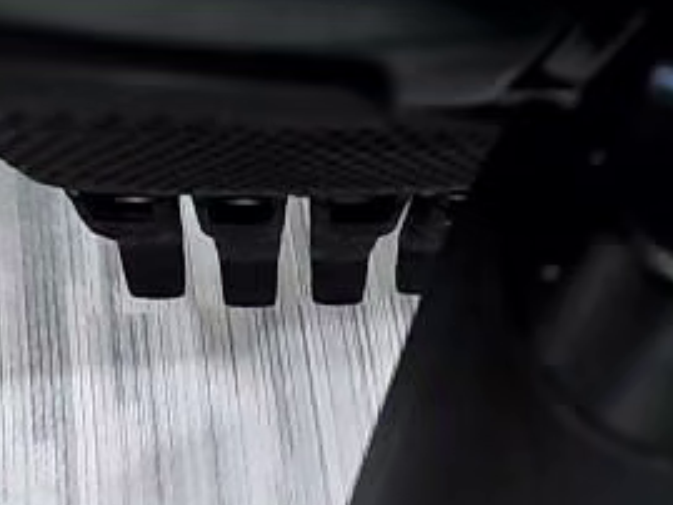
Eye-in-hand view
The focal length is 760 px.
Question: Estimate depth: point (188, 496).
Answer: about 58.6 centimetres

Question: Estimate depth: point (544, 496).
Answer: about 5.3 centimetres

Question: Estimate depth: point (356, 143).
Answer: about 7.0 centimetres

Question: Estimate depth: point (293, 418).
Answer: about 63.0 centimetres

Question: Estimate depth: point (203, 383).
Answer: about 63.3 centimetres

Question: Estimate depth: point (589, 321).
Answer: about 4.9 centimetres

